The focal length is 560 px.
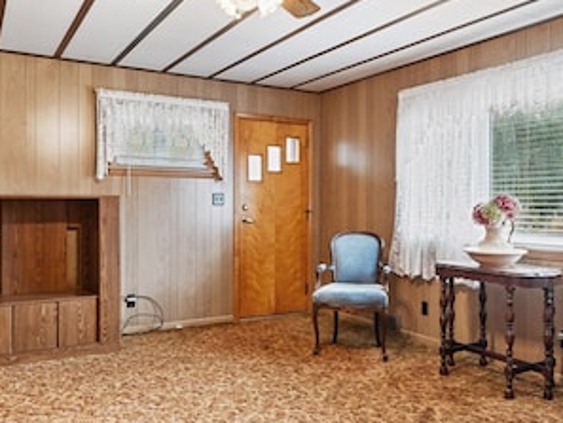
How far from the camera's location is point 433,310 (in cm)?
458

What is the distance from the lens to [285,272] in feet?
18.8

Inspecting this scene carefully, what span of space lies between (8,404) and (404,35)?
3.43 metres

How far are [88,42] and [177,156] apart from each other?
1347mm

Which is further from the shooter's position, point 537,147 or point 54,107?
point 54,107

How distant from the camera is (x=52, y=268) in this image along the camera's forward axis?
4599 millimetres

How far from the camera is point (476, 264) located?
153 inches

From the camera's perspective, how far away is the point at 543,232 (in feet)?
12.4

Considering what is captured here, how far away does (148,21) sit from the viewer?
364 centimetres

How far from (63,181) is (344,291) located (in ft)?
8.17

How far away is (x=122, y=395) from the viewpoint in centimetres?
333

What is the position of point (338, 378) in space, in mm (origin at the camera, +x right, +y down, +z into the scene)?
(369, 1083, 3655)

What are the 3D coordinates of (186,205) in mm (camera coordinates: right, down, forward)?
(-887, -56, 5200)

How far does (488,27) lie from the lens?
374 cm

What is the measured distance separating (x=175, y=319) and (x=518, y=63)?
140 inches

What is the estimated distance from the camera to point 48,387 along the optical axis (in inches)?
136

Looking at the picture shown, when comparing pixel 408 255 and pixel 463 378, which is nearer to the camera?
pixel 463 378

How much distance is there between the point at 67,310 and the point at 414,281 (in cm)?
279

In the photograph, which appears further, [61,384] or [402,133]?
[402,133]

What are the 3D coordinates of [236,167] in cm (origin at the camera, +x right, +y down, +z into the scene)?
(-44, -43, 541)

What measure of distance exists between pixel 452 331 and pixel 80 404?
2.47 m
